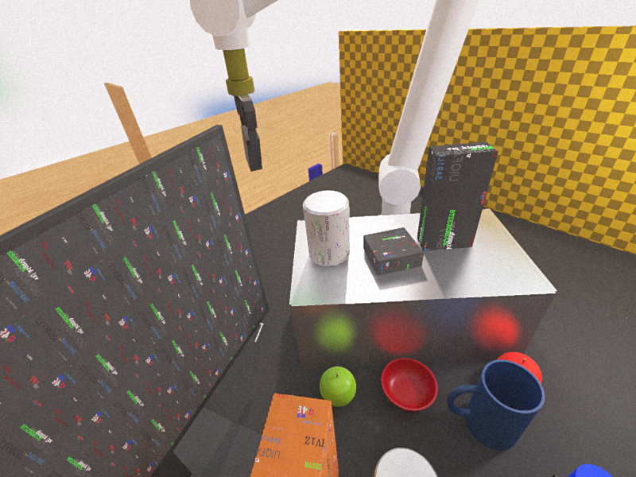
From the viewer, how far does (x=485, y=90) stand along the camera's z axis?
81.3 cm

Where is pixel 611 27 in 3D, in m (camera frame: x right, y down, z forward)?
(0.564, -0.405, 0.610)

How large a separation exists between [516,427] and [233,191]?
477 mm

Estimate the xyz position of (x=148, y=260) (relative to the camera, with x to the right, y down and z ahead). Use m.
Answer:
(-0.165, 0.021, 0.309)

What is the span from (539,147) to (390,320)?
0.63m

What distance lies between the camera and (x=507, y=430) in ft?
1.38

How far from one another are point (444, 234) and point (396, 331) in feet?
0.59

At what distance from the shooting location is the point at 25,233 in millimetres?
214

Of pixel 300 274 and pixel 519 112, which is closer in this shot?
pixel 300 274

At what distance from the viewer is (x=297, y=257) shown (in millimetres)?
572

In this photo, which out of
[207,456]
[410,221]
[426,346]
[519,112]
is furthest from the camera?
[519,112]

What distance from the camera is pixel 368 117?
3.638ft

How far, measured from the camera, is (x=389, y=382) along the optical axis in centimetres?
54.2

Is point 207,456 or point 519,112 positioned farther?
point 519,112

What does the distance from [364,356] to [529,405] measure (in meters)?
0.24

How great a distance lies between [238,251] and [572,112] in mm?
790

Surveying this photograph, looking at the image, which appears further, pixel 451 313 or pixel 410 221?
pixel 410 221

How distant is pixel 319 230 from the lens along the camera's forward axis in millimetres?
498

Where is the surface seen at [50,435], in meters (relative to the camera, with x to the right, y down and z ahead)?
(-0.213, 0.157, 0.253)

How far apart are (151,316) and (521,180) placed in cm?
92.0

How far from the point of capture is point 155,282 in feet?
1.05

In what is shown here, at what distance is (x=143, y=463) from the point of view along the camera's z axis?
351 mm

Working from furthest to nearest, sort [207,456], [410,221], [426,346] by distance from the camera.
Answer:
[410,221] > [426,346] > [207,456]
